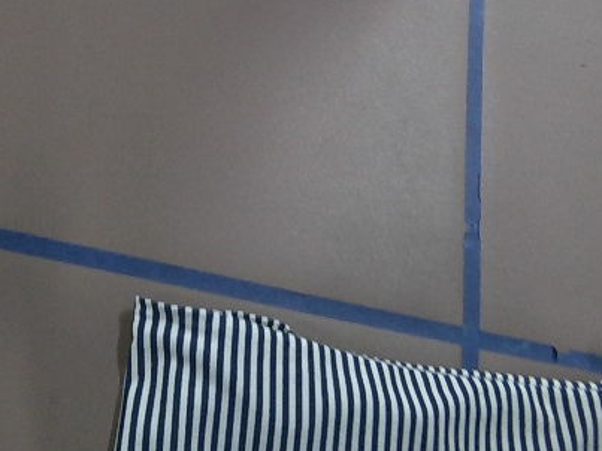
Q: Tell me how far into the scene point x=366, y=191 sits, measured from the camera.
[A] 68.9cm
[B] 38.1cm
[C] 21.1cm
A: B
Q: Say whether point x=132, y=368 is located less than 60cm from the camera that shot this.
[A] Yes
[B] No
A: A
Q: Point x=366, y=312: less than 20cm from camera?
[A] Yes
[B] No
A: B
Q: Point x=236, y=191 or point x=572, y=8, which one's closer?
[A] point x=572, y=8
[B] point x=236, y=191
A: B
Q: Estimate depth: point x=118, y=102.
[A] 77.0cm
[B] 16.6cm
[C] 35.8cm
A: C
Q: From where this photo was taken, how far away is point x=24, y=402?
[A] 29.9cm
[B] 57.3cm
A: A
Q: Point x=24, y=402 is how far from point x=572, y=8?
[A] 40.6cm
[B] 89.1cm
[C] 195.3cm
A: A
